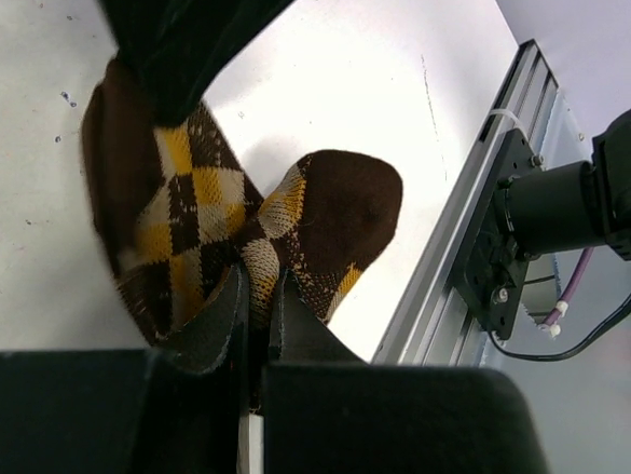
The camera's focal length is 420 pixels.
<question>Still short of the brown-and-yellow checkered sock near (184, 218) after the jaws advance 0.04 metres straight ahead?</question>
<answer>no</answer>
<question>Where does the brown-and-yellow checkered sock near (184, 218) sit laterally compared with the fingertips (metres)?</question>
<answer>left: 0.030 metres</answer>
